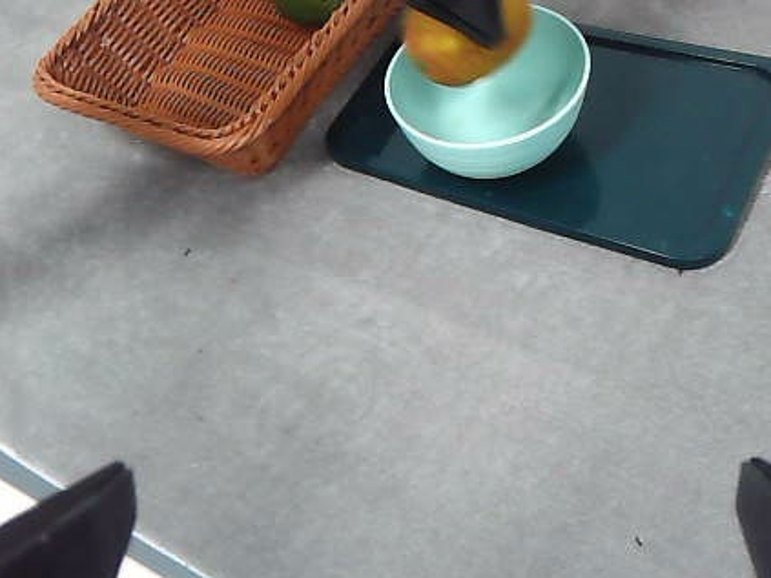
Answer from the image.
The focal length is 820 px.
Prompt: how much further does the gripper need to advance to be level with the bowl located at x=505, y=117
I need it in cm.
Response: The bowl located at x=505, y=117: 41.7 centimeters.

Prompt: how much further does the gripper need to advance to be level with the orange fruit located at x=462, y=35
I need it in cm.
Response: The orange fruit located at x=462, y=35: 35.2 centimeters.

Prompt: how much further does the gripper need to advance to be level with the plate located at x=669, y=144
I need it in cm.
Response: The plate located at x=669, y=144: 38.5 centimeters.

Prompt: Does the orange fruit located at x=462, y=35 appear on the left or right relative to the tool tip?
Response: That's right.

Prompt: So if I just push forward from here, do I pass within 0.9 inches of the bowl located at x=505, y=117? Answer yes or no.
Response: no

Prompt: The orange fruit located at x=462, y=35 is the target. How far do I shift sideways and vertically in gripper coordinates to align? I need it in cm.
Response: Move the gripper 1.4 centimeters right and 4.0 centimeters up.

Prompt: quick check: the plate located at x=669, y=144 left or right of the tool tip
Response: Pretty sure it's right.

